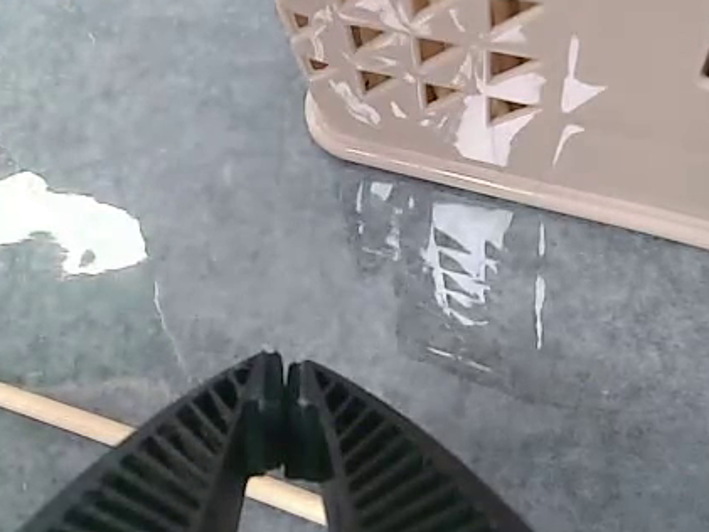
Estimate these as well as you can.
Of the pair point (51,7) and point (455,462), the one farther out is point (51,7).
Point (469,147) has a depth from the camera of 7 inches.
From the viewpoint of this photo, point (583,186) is 7 inches away.
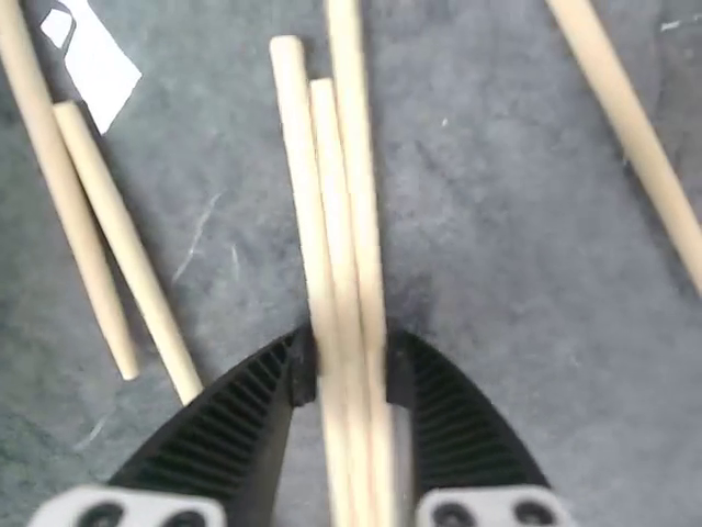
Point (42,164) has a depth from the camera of 4 inches.
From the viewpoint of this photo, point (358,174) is 4 inches away.
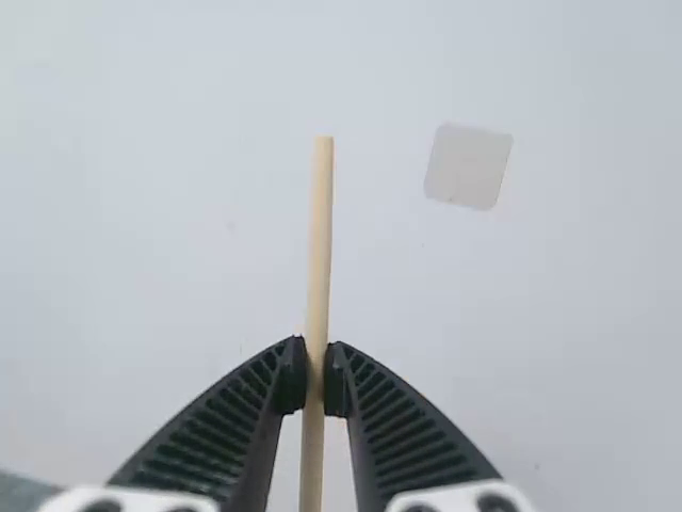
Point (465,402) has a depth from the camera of 16 inches.
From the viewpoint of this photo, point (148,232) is 17 inches away.
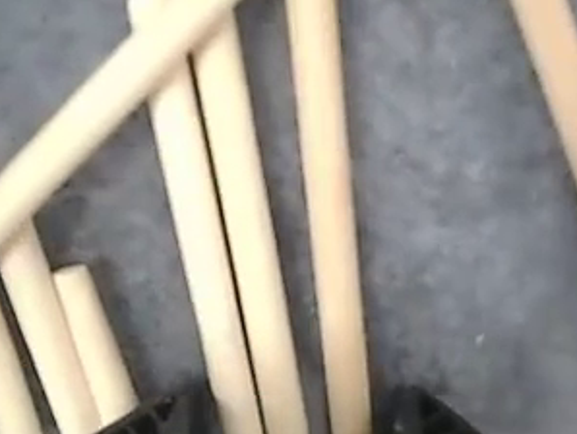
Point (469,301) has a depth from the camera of 5 inches.
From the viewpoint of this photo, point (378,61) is 4 inches away.
